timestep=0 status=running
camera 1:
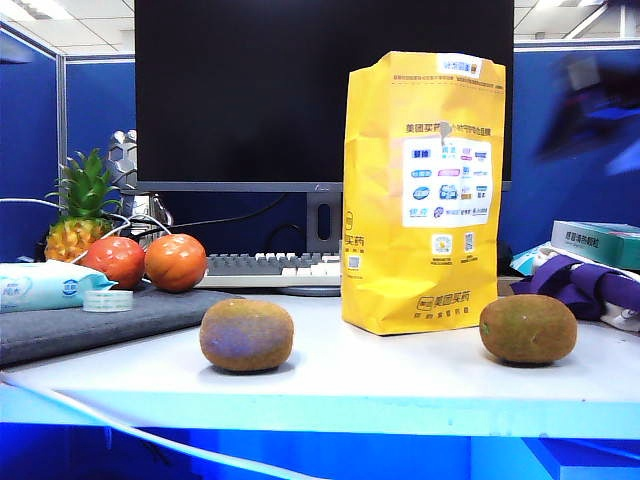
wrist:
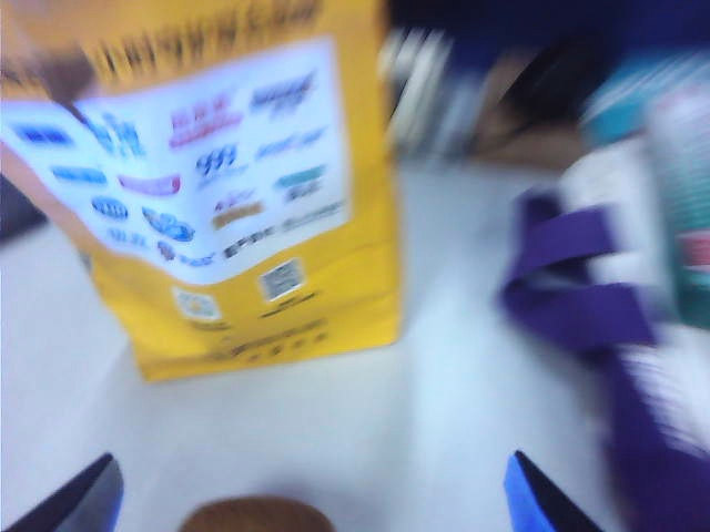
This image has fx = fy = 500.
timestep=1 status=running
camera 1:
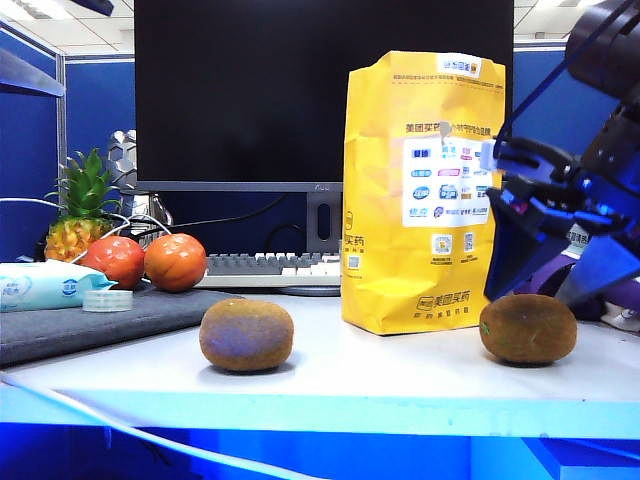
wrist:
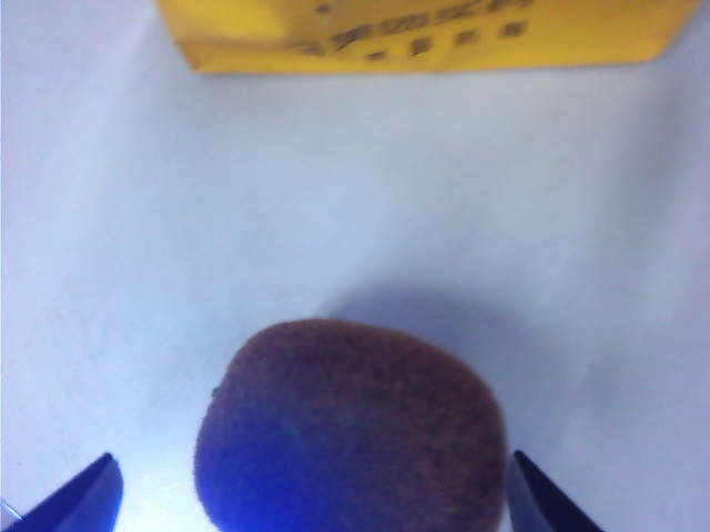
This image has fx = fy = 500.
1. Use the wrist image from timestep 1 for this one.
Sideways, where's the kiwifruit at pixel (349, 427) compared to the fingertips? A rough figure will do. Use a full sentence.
The left/right gap between the gripper fingers and the kiwifruit at pixel (349, 427) measures 6mm right.
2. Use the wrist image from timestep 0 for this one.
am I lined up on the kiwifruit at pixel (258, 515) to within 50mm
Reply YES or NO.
NO
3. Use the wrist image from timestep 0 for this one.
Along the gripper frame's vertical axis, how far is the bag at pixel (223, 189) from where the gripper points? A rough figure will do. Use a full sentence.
In the wrist camera image, the vertical offset of the bag at pixel (223, 189) from the gripper's pointing line is 10mm up.
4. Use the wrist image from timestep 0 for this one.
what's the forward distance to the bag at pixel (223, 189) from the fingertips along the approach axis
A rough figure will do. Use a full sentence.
Depth-wise, along the approach, the bag at pixel (223, 189) lies in front of the fingers by 105mm.
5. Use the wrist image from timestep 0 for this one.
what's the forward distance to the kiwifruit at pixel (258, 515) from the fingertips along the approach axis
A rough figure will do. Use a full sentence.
The approach-axis offset between the TCP and the kiwifruit at pixel (258, 515) is 57mm.
